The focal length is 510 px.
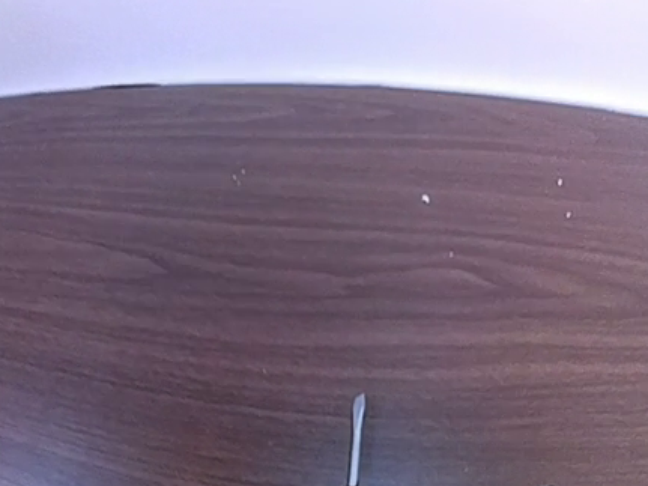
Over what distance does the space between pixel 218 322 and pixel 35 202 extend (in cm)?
20.6

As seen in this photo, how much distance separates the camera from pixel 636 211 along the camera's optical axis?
0.346 metres

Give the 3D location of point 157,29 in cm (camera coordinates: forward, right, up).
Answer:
(47.0, -16.8, 21.9)

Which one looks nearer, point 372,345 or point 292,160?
point 372,345

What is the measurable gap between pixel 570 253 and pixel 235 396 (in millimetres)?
232

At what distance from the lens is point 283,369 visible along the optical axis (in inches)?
10.30

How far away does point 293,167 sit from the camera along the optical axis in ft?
1.248

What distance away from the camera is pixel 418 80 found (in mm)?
476

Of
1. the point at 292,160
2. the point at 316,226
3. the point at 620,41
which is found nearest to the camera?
the point at 316,226

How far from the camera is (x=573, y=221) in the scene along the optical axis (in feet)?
1.107

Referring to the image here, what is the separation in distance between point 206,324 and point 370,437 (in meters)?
0.112

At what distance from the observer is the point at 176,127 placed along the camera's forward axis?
428 millimetres

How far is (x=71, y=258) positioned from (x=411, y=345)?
0.754ft

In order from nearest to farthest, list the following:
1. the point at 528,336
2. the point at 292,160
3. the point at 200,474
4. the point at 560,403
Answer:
1. the point at 200,474
2. the point at 560,403
3. the point at 528,336
4. the point at 292,160

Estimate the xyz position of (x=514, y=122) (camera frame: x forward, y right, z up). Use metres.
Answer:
(0.426, 0.170, 0.107)

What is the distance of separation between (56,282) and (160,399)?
121 millimetres

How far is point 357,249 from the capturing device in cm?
32.2

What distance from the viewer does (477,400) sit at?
0.807 ft

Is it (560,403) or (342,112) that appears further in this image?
(342,112)

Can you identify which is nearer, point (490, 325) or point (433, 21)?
point (490, 325)

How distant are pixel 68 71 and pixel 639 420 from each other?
24.02 inches

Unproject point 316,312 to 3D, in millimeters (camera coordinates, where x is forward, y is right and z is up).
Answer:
(287, -4, -39)

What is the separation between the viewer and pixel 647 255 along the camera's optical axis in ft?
1.030
